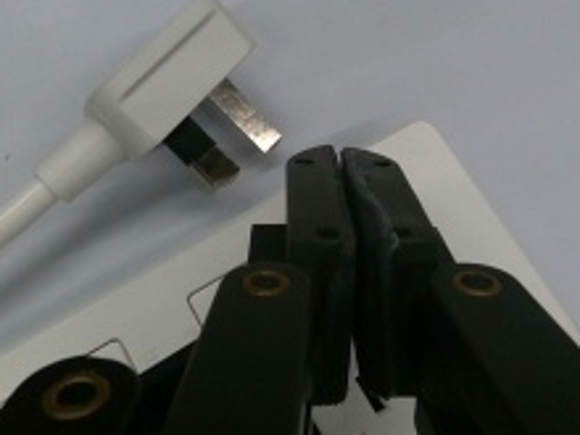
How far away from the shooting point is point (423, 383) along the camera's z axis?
0.259ft

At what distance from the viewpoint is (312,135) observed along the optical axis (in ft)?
0.484

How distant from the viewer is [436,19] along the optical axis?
0.157 meters

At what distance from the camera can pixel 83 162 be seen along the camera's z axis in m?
0.120

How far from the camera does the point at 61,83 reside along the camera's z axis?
149mm

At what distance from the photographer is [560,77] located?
0.153 meters

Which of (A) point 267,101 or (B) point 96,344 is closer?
(B) point 96,344

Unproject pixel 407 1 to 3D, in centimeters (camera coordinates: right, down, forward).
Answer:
(3.3, -6.1, 15.8)

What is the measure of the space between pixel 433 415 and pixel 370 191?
3.4 cm

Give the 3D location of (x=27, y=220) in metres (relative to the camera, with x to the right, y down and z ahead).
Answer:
(-0.055, 0.000, 0.120)

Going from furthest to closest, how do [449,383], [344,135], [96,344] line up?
[344,135] > [96,344] > [449,383]

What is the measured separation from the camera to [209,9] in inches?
4.56

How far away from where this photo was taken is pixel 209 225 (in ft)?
0.462

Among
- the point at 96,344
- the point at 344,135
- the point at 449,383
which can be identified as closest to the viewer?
the point at 449,383

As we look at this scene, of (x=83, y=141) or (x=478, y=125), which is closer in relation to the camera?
(x=83, y=141)

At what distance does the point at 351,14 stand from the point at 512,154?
5.8 cm

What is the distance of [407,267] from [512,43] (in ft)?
0.345

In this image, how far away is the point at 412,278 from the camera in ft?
0.260

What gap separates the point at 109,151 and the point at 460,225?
2.94 inches

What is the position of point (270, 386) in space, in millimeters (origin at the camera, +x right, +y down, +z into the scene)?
(-2, 17, 58)

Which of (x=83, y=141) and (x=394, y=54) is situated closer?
(x=83, y=141)

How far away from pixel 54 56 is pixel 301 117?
2.68 inches
